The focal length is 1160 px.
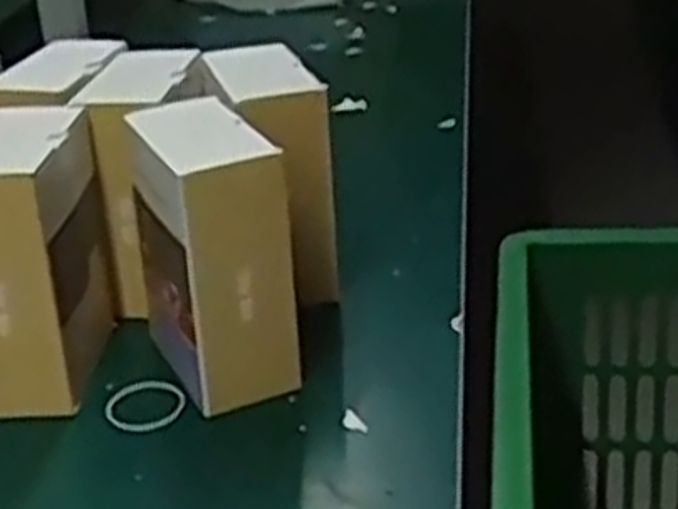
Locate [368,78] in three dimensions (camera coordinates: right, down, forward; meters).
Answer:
(0.032, -0.194, 1.268)

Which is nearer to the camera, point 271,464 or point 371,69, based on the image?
point 271,464

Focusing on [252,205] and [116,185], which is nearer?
[252,205]

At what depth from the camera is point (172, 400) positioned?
731mm

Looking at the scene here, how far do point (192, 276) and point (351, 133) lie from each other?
0.518 meters

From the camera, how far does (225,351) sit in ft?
2.299

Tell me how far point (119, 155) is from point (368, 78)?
0.547m

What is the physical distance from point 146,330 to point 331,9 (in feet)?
2.696

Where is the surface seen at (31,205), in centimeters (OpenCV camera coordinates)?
(-17.3, -2.8, 66.2)

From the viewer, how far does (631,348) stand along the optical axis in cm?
76.6

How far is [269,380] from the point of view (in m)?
0.716

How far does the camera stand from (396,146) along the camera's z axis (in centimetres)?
118.5

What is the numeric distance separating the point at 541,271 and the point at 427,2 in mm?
870

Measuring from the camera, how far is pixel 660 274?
2.501 feet

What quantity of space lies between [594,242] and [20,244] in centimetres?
35.3

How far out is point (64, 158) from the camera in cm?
71.3

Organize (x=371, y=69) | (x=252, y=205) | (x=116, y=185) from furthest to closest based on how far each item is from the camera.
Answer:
(x=371, y=69)
(x=116, y=185)
(x=252, y=205)

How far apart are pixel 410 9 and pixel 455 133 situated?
0.461 metres

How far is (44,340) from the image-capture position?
702mm

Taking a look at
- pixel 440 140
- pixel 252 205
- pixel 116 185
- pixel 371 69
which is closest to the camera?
pixel 252 205

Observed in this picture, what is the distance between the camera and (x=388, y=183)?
1148 millimetres

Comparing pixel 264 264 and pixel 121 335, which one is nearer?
pixel 264 264

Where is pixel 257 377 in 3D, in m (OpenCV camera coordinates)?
(-0.049, 0.074, 0.713)
